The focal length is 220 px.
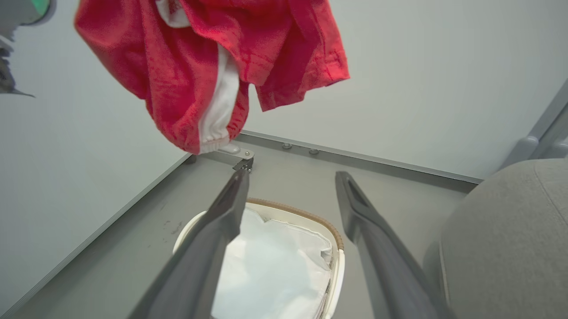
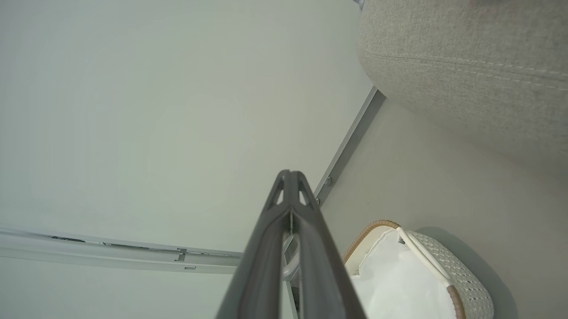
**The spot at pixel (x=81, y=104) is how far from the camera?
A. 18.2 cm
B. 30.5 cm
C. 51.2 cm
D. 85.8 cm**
C.

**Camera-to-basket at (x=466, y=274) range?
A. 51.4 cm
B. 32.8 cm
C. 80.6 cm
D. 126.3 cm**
B.

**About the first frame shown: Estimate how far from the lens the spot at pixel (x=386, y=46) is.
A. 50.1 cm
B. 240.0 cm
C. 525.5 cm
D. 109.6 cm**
A.

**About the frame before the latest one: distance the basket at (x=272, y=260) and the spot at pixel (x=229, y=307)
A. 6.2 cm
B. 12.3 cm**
B.

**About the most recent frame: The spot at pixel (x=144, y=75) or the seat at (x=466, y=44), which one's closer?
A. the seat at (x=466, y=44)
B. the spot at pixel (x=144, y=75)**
A.

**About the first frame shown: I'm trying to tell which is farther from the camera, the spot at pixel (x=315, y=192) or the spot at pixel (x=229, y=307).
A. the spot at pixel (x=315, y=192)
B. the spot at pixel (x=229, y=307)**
A.

